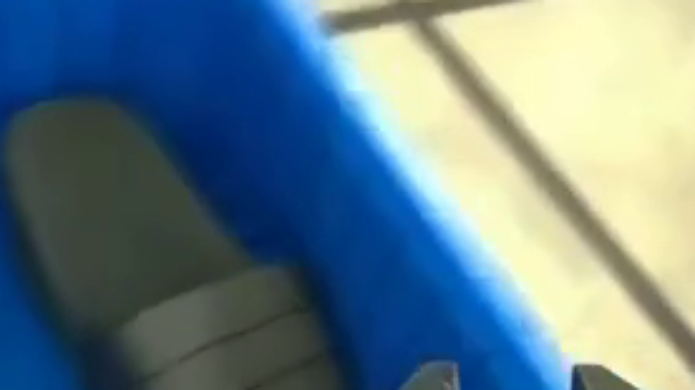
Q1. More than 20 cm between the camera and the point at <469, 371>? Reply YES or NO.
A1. YES

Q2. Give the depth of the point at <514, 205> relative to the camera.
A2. approx. 191.3 cm

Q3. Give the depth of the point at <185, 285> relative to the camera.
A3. approx. 41.3 cm

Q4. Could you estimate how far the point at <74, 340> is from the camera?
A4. approx. 39.9 cm

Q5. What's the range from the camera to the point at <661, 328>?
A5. approx. 175.9 cm

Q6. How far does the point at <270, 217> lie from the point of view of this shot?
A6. approx. 46.6 cm

